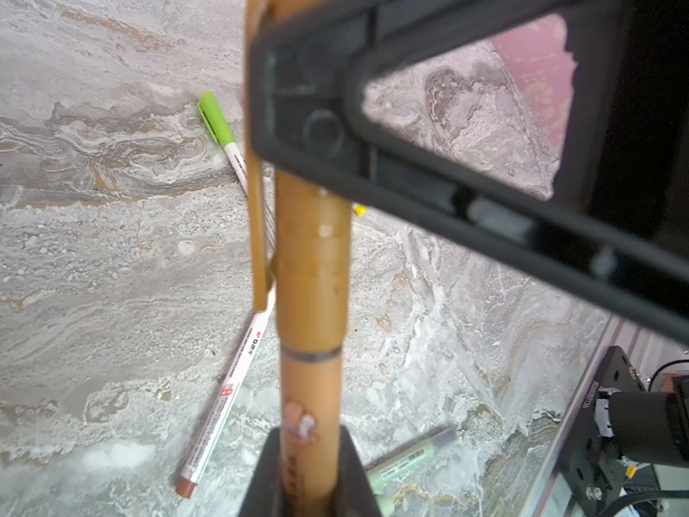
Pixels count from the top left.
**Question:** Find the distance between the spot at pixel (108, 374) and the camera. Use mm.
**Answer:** 188

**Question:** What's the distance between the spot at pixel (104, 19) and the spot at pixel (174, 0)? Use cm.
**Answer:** 6.2

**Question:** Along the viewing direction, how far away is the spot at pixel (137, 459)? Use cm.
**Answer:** 18.6

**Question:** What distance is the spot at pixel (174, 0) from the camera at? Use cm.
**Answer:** 27.3

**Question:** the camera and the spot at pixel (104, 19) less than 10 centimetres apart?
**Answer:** No

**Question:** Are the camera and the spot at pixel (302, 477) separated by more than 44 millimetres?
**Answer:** Yes

